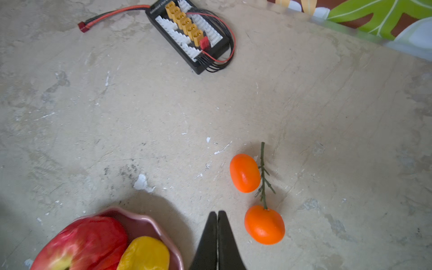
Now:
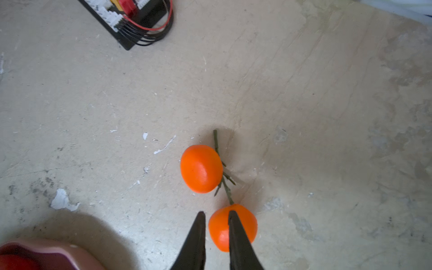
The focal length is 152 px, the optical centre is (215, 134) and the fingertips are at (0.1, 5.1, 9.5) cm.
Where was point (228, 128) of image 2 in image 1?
[274, 139]
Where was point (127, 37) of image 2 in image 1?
[202, 65]
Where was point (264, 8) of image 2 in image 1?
[305, 48]
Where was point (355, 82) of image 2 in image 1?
[383, 110]
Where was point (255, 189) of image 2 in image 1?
[296, 190]
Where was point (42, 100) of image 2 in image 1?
[133, 106]
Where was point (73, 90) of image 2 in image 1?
[156, 101]
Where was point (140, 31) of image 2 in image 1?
[211, 62]
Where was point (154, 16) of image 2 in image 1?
[220, 51]
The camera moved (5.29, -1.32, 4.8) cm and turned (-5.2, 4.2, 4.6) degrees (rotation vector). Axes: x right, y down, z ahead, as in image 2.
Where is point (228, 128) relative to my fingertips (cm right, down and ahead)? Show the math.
In image 1: (274, 139)
Lens distortion: small
With the camera's turn undone = (274, 139) rotated by (5.2, -4.2, -4.6) degrees = (261, 121)
Disparity in x = 261 - 228 = 33 px
Pixels from centre = 261 - 215 = 46 px
Depth = (focal length * move right - pixels from centre * move ahead) / disparity = (152 * 5.29 - 46 * 4.8) / 33 = (804.08 - 220.8) / 33 = 583.28 / 33 = 17.7 cm
Right of the camera = (x - centre x) * depth / focal length = (228 - 215) * 17.7 / 152 = 1.5 cm
Down from the camera = (y - centre y) * depth / focal length = (128 - 134) * 17.7 / 152 = -0.7 cm
From the fingertips = (right, down, depth) - fingertips = (1.5, -0.7, 17.7) - (0.1, 5.1, 9.5) = (1.4, -5.8, 8.2) cm
Is that point where the fingertips would close? no
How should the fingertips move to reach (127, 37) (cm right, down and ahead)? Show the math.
In image 1: (202, 65)
Lens distortion: small
With the camera's turn undone = (202, 65) rotated by (5.2, -4.2, -4.6) degrees = (183, 49)
Disparity in x = 183 - 127 = 56 px
Pixels from centre = 183 - 215 = -32 px
Depth = (focal length * move right - pixels from centre * move ahead) / disparity = (152 * 5.29 - (-32) * 4.8) / 56 = (804.08 - (-153.6)) / 56 = 957.68 / 56 = 17.1 cm
Right of the camera: about -10.0 cm
Down from the camera: about -10.3 cm
From the fingertips = (right, down, depth) - fingertips = (-10.0, -10.3, 17.1) - (0.1, 5.1, 9.5) = (-10.1, -15.4, 7.6) cm
Is that point where the fingertips would close? no
